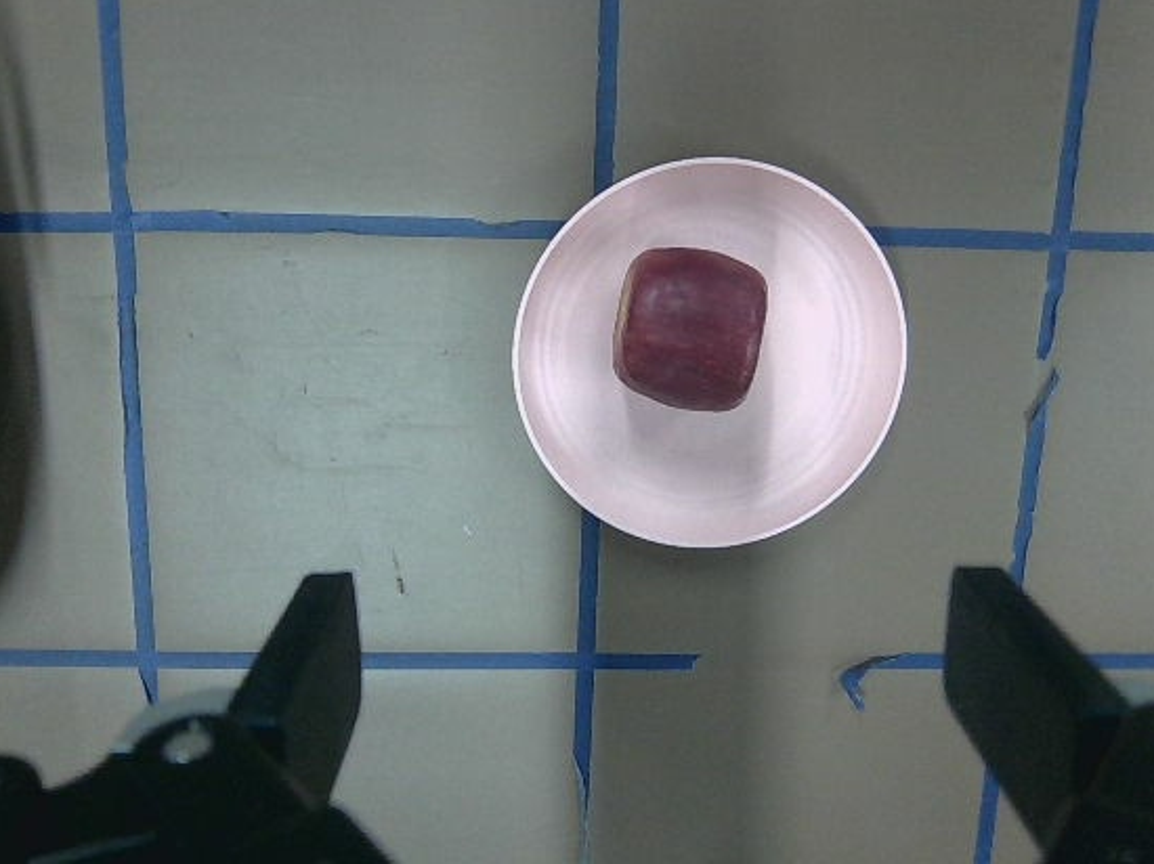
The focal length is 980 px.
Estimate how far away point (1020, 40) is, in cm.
48.6
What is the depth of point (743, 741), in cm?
55.2
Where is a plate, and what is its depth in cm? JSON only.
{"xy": [680, 477], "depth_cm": 51.0}
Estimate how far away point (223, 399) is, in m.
0.50
